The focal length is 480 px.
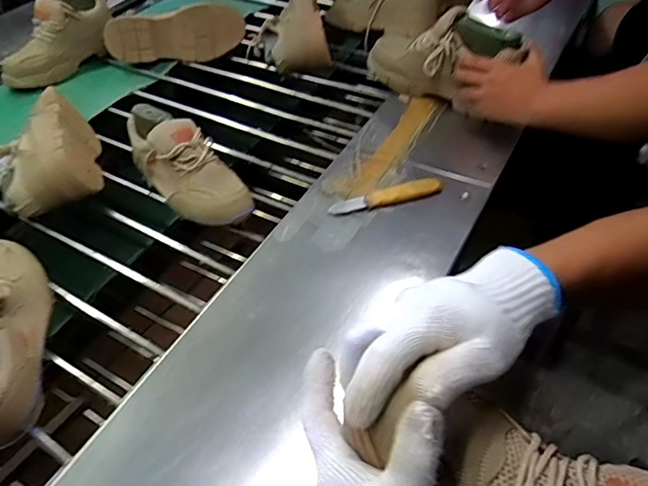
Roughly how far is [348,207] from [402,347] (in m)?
0.380

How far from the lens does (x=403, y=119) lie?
821 mm

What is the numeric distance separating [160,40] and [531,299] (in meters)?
0.976

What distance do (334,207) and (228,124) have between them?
361 millimetres

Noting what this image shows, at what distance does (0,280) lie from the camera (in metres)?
0.579

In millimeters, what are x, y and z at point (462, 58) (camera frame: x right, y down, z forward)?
(217, -288, 749)

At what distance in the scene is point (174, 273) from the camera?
40.43 inches

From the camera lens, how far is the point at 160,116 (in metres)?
0.722

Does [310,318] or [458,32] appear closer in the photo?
[310,318]

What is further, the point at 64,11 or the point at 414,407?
the point at 64,11

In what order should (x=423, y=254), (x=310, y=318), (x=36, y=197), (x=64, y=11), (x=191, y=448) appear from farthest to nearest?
1. (x=64, y=11)
2. (x=36, y=197)
3. (x=423, y=254)
4. (x=310, y=318)
5. (x=191, y=448)

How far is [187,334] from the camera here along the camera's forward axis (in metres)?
0.529

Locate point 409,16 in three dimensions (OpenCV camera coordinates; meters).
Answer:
(0.176, -0.465, 0.983)

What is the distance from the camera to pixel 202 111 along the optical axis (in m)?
0.936

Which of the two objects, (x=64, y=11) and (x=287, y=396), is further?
(x=64, y=11)

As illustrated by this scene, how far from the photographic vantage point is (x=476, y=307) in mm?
327

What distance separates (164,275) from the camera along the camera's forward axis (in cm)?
103.8

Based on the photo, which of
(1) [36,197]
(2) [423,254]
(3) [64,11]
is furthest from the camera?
(3) [64,11]

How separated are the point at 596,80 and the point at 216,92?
688 millimetres

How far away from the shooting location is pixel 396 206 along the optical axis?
66.8 centimetres

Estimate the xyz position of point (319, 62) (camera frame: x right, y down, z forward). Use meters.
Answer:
(-0.009, -0.382, 1.013)

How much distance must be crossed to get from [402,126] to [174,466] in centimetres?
60.4

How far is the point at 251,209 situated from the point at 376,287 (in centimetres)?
22.1
